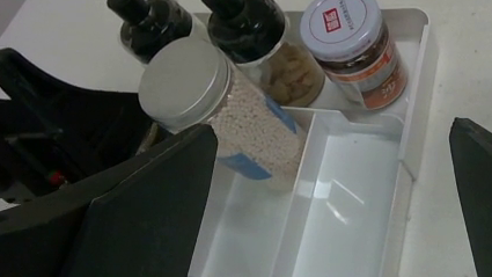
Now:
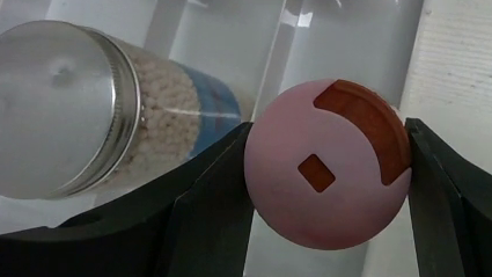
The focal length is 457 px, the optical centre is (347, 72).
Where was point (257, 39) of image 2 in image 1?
[272, 249]
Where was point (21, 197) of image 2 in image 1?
out of view
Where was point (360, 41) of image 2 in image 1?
[352, 247]
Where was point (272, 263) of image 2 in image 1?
out of view
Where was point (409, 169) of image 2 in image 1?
moved
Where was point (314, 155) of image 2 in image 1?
out of view
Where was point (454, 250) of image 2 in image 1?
on the gripper
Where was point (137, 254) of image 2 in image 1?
on the gripper
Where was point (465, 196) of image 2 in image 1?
on the gripper
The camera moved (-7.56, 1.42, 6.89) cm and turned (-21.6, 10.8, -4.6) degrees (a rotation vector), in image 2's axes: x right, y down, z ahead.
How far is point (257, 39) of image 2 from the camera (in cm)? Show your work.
Match in image 1: (272, 249)
Lens distortion: small
Corrected for the turn = (272, 249) rotated by (21.6, -10.8, 4.6) degrees = (180, 63)
Shift in x = 180 - 257 = -77 px
Pixels from centre = 180 - 347 = -167 px
Depth = (focal length * move right - pixels from centre * move ahead) / shift = (457 * (-7.56) - (-167) * 6.89) / (-77) = (-3454.92 - (-1150.63)) / (-77) = -2304.29 / (-77) = 29.9 cm
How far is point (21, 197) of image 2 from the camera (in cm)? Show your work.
Match in image 1: out of view, so can't triangulate
Depth by eye ~ 13.7 cm
